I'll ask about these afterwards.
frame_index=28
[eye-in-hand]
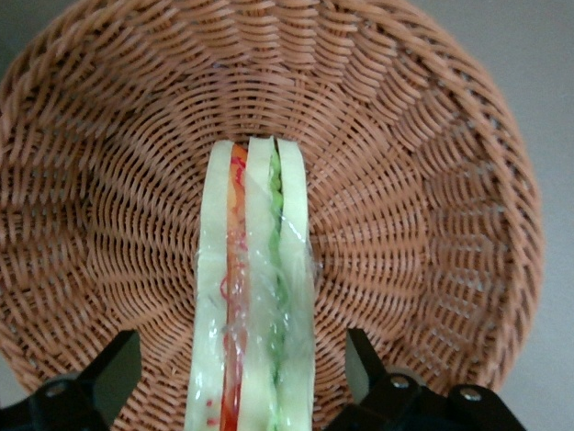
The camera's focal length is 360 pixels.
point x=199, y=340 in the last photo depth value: 0.156 meters
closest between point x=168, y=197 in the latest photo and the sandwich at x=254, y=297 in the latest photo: the sandwich at x=254, y=297 in the latest photo
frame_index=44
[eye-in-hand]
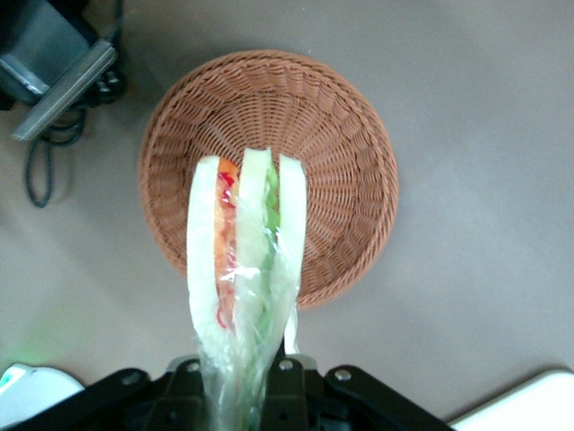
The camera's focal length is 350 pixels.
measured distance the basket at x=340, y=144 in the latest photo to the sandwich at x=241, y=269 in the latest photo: 0.290 meters
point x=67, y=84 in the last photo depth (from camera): 0.358 meters
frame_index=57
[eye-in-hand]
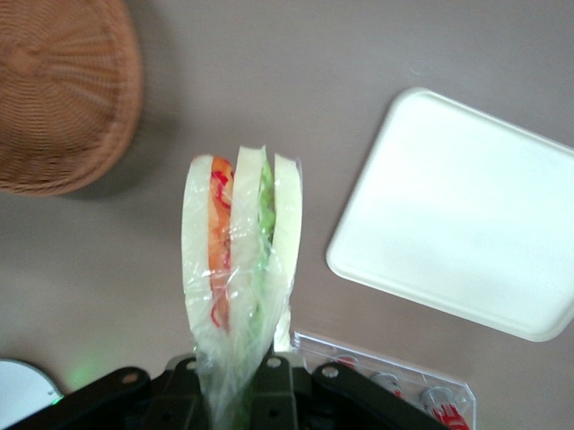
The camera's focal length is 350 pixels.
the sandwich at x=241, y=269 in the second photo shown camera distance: 0.138 meters
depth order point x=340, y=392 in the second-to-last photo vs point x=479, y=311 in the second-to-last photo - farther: point x=479, y=311 in the second-to-last photo
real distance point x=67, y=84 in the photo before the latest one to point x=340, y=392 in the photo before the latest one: 0.402 meters
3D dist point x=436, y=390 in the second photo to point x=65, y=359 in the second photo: 0.581 meters
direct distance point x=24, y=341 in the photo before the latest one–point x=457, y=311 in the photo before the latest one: 0.673 meters
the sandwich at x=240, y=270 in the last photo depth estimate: 0.135 meters
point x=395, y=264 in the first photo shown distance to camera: 0.214 meters
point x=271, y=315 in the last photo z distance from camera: 0.129 meters
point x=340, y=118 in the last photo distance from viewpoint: 0.428 meters
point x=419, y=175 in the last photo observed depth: 0.448 meters
